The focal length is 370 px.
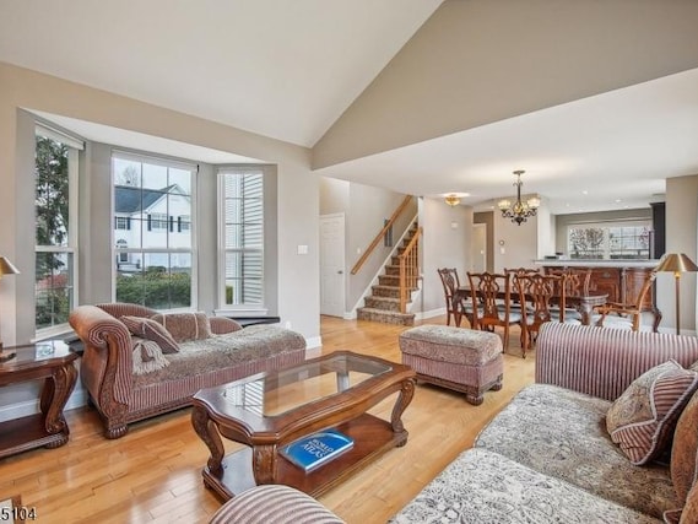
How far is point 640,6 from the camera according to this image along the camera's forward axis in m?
2.36

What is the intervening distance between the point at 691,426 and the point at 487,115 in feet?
8.78

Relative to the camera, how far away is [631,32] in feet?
7.87

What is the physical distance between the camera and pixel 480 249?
11.2 meters

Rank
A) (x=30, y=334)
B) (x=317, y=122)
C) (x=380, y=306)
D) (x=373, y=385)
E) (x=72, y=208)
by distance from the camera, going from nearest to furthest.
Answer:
(x=373, y=385) → (x=30, y=334) → (x=72, y=208) → (x=317, y=122) → (x=380, y=306)

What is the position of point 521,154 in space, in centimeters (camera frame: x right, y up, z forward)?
(191, 119, 398)

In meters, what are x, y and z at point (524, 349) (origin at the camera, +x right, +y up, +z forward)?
(2.05, -1.02, 4.20)

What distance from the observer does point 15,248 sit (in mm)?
2835

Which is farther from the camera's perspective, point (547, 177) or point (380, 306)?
point (380, 306)

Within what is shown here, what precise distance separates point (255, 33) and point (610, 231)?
11001 mm

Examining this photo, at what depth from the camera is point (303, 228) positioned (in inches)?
189

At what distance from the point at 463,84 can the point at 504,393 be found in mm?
2773

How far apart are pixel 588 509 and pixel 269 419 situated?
125 cm

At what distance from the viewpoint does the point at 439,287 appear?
735 cm

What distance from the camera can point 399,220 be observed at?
27.2 ft

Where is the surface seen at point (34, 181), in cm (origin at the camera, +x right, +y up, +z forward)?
(-250, 64, 304)

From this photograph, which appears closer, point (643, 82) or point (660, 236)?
point (643, 82)

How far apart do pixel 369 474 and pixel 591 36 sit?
3263mm

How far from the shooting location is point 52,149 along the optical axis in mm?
3347

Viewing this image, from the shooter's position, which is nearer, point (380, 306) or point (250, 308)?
point (250, 308)

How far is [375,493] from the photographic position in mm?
1874

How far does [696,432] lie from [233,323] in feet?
11.7

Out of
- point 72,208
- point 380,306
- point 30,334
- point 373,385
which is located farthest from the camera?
point 380,306
